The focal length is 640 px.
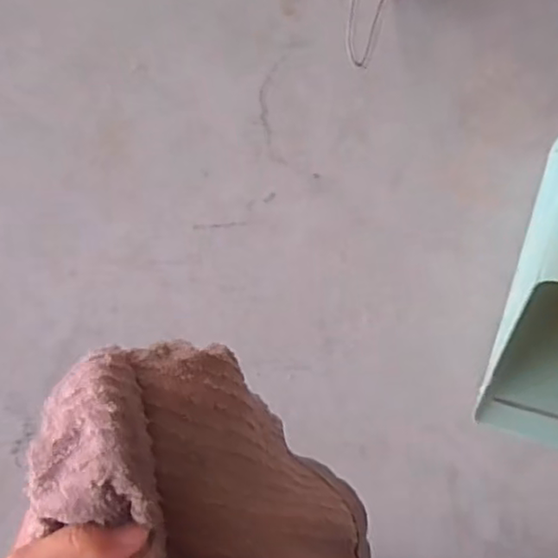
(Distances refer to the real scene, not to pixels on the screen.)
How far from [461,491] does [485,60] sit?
346 mm

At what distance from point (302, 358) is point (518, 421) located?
0.171m

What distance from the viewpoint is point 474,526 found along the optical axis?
501 millimetres

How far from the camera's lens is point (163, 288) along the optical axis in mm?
533

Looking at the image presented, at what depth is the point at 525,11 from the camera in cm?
54.6

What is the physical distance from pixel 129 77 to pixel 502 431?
1.365ft

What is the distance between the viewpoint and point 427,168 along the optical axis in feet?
1.759

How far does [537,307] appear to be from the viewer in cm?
50.0

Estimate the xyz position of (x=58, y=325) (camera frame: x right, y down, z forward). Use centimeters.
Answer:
(-18.7, 3.9, 53.1)

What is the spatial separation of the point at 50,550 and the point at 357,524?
6.66 inches

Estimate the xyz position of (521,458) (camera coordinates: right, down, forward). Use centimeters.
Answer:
(18.5, 13.8, 50.2)

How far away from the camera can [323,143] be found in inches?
21.30

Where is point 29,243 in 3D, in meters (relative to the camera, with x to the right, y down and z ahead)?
(-0.213, -0.030, 0.537)

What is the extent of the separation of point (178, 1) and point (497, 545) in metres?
0.509

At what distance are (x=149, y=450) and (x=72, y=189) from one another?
0.331 meters

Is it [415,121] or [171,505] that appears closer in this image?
[171,505]

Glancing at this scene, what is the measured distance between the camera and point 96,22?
54.2cm

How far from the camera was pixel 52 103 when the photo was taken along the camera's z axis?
1.783ft

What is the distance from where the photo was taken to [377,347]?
520 mm

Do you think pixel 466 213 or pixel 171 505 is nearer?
pixel 171 505
